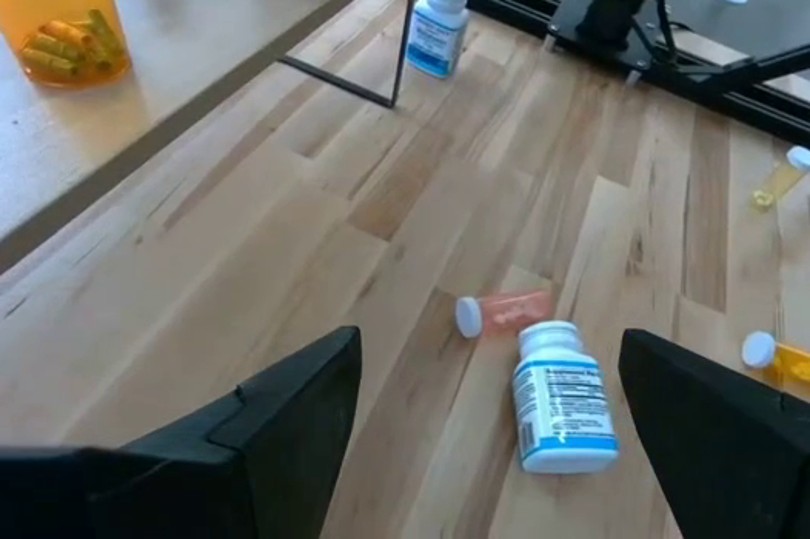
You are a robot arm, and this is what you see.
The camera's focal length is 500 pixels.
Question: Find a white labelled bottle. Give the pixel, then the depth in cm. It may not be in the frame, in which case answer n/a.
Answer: (565, 401), 28.2 cm

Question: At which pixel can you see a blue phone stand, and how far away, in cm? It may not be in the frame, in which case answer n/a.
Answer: n/a

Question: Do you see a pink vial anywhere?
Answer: Yes.

